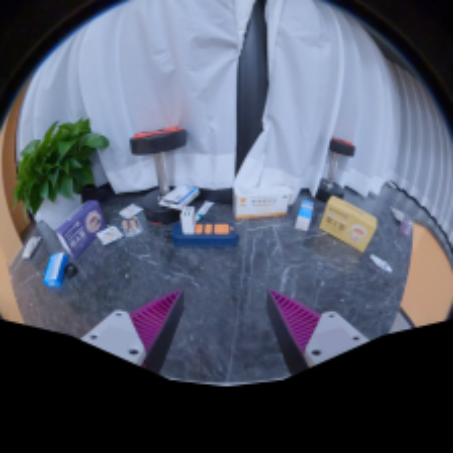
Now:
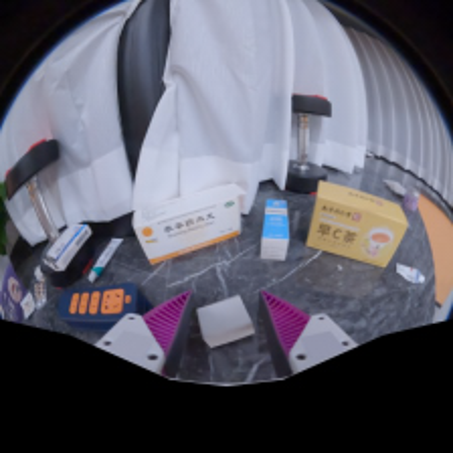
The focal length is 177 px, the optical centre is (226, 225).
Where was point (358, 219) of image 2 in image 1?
[346, 218]
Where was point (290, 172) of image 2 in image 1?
[320, 187]
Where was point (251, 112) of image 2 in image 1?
[305, 152]
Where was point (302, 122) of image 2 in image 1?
[334, 156]
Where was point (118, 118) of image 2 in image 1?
[236, 135]
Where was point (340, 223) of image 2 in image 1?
[337, 218]
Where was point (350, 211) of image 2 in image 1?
[343, 213]
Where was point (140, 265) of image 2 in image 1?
[229, 218]
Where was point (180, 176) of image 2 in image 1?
[262, 176]
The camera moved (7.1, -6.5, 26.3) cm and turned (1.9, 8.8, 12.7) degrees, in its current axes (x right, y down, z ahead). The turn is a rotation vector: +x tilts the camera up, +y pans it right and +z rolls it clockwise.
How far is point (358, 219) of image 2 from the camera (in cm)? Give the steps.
Same point in image 1: (346, 218)
Lens distortion: too large to triangulate
Estimated depth ~ 20.4 cm
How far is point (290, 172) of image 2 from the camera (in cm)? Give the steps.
Same point in image 1: (320, 187)
Lens distortion: too large to triangulate
Estimated depth ~ 43.8 cm
